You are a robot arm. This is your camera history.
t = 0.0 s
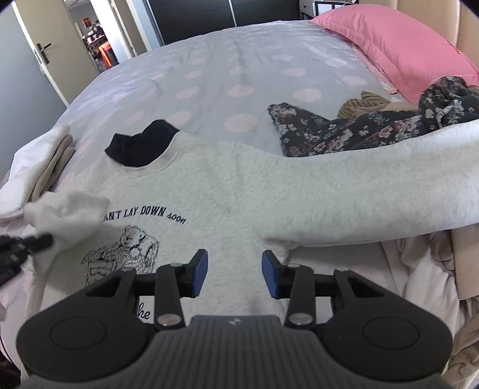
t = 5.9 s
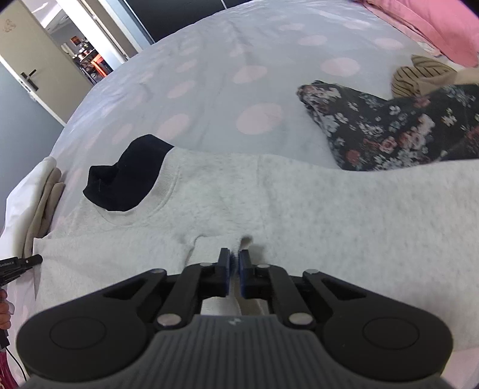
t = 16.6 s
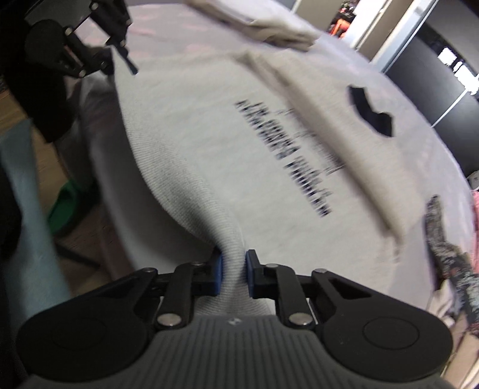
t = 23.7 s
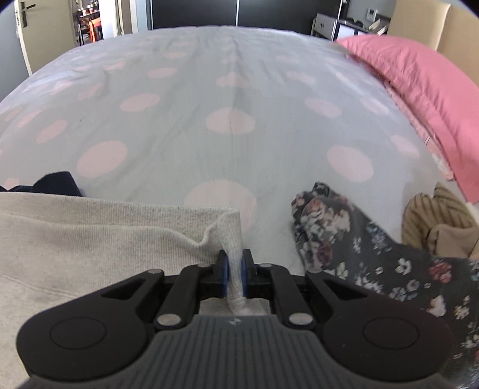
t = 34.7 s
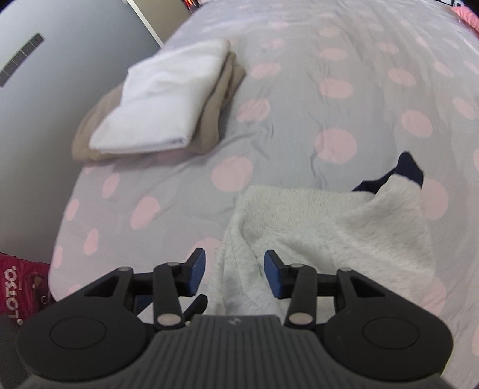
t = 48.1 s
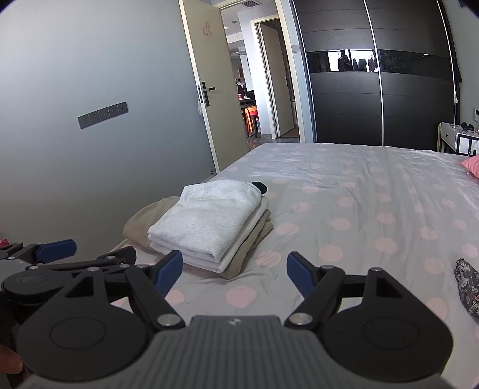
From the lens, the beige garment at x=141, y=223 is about 80.2 cm away.
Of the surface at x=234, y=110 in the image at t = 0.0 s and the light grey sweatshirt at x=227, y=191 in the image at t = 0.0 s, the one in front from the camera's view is the light grey sweatshirt at x=227, y=191 in the image at t = 0.0 s.
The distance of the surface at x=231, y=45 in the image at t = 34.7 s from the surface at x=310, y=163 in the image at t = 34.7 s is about 52.7 cm.
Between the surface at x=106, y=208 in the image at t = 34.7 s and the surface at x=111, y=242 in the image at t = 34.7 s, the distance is 9.7 cm.
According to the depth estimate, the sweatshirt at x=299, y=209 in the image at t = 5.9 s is 21.1 cm from the camera.
